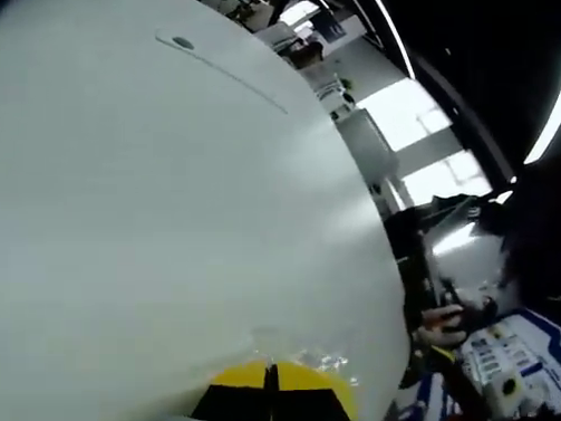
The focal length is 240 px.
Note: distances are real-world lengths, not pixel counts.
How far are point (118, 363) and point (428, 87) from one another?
217.47 inches

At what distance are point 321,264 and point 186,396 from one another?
0.21 m

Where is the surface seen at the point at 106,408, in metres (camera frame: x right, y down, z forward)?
(-0.080, 0.085, 0.055)

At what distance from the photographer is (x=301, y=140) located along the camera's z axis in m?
0.43

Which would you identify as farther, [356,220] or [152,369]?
[356,220]

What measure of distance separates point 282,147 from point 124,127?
0.761ft

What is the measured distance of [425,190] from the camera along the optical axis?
3795 millimetres

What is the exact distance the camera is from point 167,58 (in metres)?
0.22

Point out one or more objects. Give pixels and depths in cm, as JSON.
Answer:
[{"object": "yellow block", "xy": [282, 381], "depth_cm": 7.1}, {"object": "white table", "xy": [125, 206], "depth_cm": 11.8}]

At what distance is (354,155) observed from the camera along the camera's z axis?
1395 millimetres

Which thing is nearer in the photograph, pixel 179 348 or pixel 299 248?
pixel 179 348

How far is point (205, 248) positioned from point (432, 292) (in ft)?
2.46

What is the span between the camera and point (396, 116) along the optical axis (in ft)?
13.80

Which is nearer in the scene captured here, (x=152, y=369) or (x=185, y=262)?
(x=152, y=369)

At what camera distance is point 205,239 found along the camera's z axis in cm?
15.6

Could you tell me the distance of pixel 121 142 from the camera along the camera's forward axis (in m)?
0.13

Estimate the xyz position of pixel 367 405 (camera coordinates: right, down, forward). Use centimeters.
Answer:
(11.9, 24.5, 21.2)

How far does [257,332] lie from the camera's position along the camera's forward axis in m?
0.15
